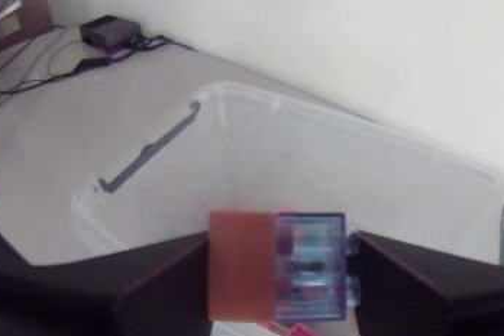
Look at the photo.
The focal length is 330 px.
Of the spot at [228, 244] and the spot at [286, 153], the spot at [228, 244] is higher.
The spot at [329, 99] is 0 centimeters above the table.
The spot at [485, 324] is 28 centimeters above the table.
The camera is 33 centimeters above the table.
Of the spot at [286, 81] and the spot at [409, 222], the spot at [409, 222] is higher.
